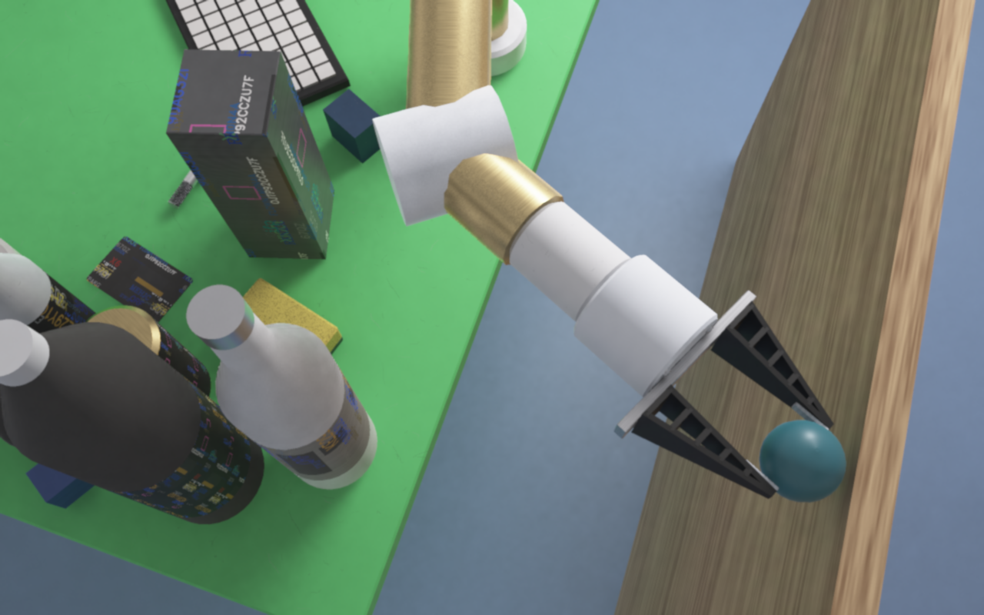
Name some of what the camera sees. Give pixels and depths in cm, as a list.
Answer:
- box (253, 151): 60.2 cm
- block (353, 125): 77.2 cm

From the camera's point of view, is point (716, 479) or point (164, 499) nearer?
point (164, 499)

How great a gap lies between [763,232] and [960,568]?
710 millimetres

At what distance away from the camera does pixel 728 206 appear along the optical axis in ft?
4.642

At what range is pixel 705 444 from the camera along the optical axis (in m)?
0.416

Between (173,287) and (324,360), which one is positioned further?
(173,287)

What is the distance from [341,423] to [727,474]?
27.5 centimetres

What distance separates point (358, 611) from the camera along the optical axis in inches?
25.71

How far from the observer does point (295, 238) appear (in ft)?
2.399

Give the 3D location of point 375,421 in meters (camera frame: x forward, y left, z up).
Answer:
(0.710, 0.100, -0.098)

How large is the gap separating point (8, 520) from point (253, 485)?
2.881ft

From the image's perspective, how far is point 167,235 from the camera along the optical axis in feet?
2.567

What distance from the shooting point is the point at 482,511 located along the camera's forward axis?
130.5 centimetres

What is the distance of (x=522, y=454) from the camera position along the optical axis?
1337 millimetres

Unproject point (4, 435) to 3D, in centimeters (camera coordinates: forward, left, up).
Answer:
(66.0, 38.7, -10.2)

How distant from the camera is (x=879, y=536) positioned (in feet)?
1.269

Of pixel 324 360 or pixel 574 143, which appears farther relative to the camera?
pixel 574 143

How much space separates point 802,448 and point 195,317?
1.002 ft
